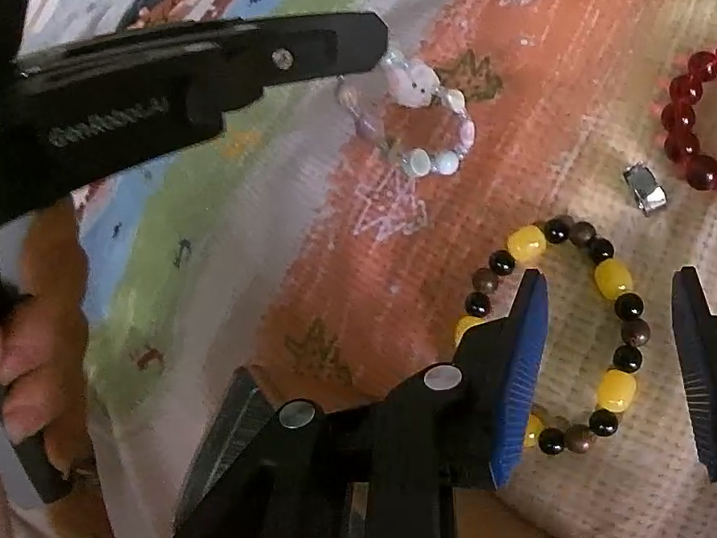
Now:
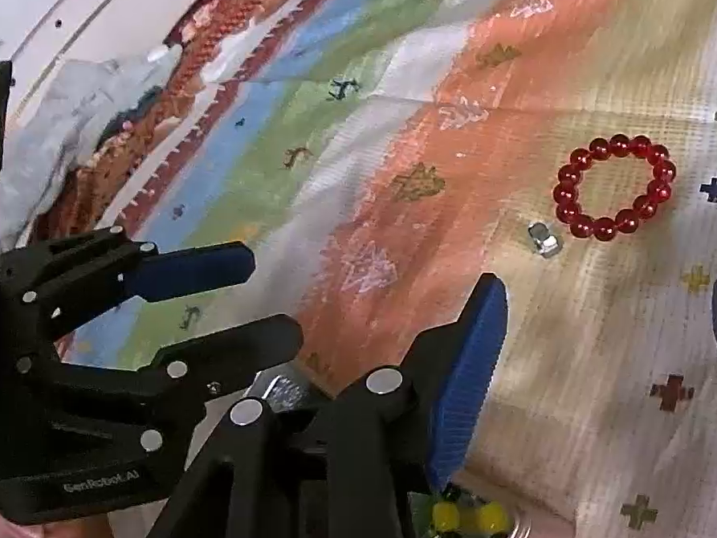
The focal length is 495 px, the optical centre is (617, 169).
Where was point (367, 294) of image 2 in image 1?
[386, 243]
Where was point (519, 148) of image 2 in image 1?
[611, 40]
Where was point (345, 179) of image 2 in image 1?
hidden
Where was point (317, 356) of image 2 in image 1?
[322, 324]
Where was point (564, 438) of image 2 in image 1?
[654, 491]
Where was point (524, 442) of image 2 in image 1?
[596, 491]
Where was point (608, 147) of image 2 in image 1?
out of view
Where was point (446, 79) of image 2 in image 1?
out of view
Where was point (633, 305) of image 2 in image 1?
out of view
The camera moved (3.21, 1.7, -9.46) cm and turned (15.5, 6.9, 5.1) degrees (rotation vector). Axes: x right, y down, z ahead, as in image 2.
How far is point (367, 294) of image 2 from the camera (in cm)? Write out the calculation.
Same point in image 1: (386, 243)
Lens distortion: too large to triangulate
Estimated depth ≈ 26.2 cm
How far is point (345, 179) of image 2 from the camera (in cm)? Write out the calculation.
Same point in image 1: hidden, so can't triangulate
Estimated depth ≈ 32.5 cm
